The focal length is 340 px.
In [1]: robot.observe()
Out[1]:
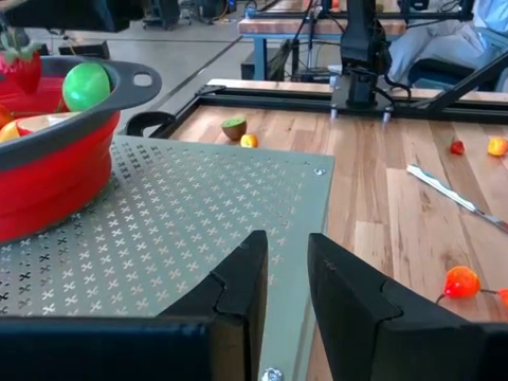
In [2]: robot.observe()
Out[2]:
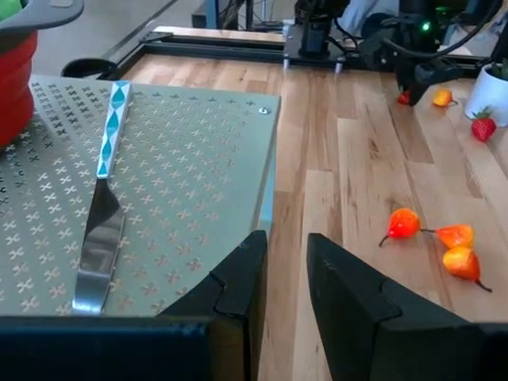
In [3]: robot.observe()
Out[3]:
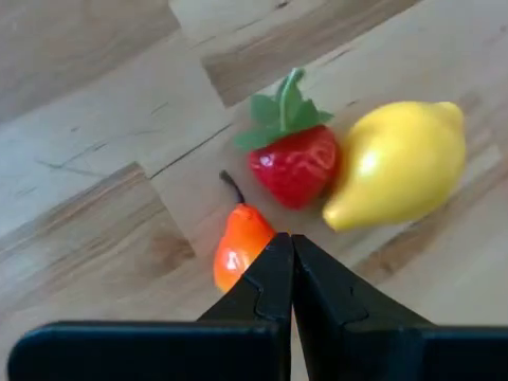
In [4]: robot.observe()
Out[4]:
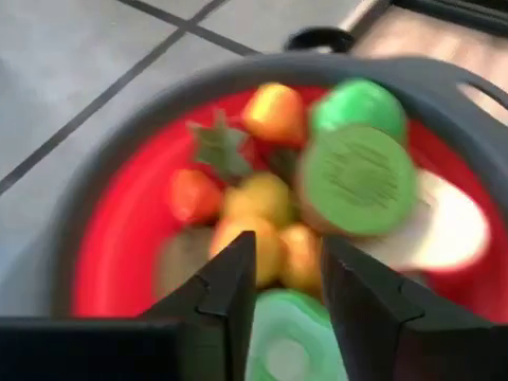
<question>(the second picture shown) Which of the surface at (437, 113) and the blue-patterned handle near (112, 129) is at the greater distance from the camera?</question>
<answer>The surface at (437, 113).</answer>
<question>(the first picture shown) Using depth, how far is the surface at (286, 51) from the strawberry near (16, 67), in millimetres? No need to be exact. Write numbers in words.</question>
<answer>Two thousand four hundred fourteen millimetres.</answer>
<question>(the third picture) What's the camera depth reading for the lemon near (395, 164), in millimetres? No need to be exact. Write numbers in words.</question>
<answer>One hundred fourteen millimetres.</answer>
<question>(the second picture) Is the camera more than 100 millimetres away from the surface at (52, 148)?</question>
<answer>Yes.</answer>
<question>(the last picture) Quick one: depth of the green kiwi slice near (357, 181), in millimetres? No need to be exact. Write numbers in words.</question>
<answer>One hundred thirty-seven millimetres.</answer>
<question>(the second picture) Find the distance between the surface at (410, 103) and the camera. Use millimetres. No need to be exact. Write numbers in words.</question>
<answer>Five hundred ninety millimetres.</answer>
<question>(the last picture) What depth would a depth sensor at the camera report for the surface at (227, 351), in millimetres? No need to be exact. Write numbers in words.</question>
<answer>Sixty-six millimetres.</answer>
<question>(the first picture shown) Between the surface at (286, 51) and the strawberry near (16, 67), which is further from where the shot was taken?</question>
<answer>The surface at (286, 51).</answer>
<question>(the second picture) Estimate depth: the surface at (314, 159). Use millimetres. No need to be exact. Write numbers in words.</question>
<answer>Four hundred eighty-two millimetres.</answer>
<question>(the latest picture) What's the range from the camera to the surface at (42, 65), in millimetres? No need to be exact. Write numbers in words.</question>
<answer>One thousand nine hundred eighty millimetres.</answer>
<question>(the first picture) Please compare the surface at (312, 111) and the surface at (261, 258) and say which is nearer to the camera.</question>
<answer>The surface at (261, 258).</answer>
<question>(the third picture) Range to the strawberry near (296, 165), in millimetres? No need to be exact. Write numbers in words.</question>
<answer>One hundred fifteen millimetres.</answer>
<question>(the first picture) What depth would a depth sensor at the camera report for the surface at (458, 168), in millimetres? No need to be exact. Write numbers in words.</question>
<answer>Five hundred forty-six millimetres.</answer>
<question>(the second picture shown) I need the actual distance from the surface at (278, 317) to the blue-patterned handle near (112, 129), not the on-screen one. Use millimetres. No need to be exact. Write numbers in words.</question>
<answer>Two hundred ten millimetres.</answer>
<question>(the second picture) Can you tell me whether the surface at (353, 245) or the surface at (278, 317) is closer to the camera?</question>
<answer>The surface at (278, 317).</answer>
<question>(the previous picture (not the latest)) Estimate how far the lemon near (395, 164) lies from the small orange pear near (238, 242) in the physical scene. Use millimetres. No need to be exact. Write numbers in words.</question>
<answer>Sixty millimetres.</answer>
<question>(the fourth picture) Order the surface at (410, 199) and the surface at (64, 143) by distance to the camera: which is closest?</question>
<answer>The surface at (410, 199).</answer>
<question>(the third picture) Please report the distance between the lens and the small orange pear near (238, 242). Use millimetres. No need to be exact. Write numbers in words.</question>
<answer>One hundred twenty-two millimetres.</answer>
